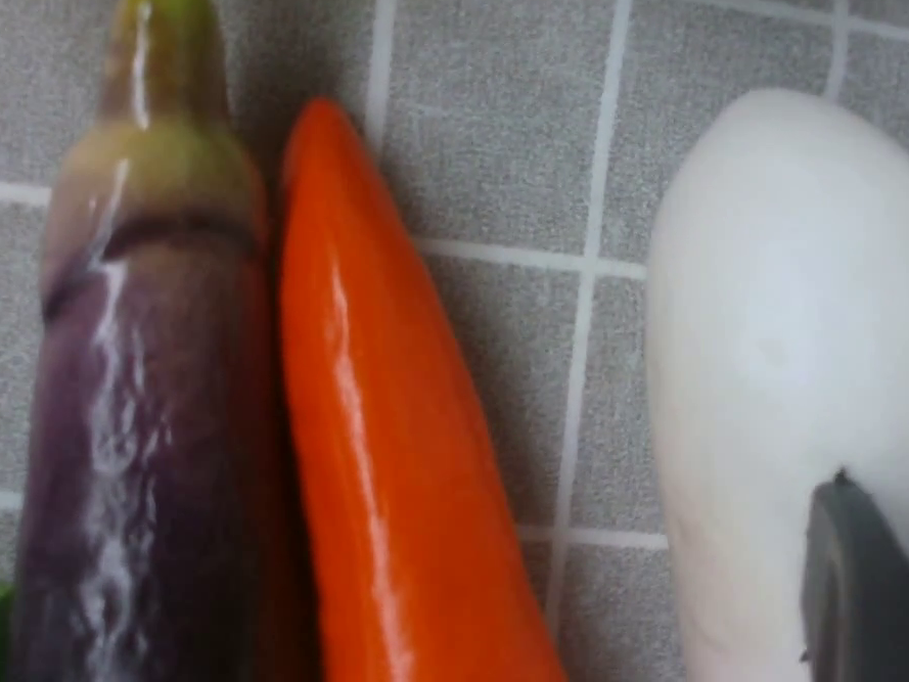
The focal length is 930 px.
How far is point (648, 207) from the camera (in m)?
0.160
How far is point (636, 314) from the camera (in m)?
0.161
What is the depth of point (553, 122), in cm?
15.6
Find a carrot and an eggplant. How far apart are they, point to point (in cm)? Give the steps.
Carrot: at (429, 614), depth: about 11.7 cm
Eggplant: at (162, 562), depth: about 10.8 cm
Gap in the image plane: about 3.1 cm
Depth gap = 11.7 - 10.8 = 0.9 cm
Distance = sqrt(gap in the image plane^2 + depth gap^2) = sqrt(3.1^2 + 0.9^2) = 3.2 cm
